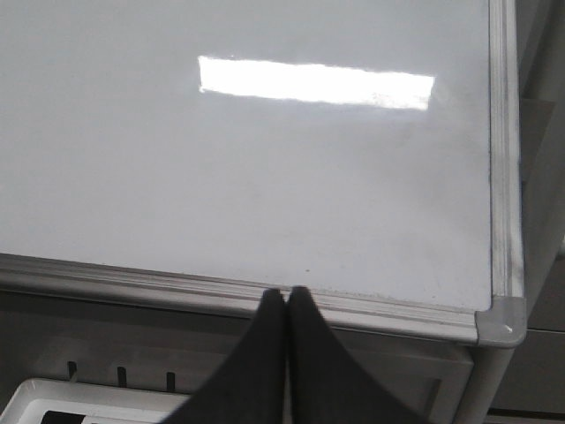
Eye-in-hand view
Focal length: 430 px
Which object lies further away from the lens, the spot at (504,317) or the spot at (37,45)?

The spot at (37,45).

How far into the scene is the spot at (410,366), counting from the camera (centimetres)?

Roughly 28.7 centimeters.

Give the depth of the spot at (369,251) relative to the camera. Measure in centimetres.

Roughly 27.5 centimeters.

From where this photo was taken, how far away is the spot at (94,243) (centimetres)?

Roughly 27.0 centimeters.

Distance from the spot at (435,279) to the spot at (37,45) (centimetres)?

Roughly 31.1 centimeters.

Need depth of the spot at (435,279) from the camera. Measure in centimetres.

Roughly 27.2 centimeters.

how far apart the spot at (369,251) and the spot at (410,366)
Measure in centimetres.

Roughly 8.3 centimeters.

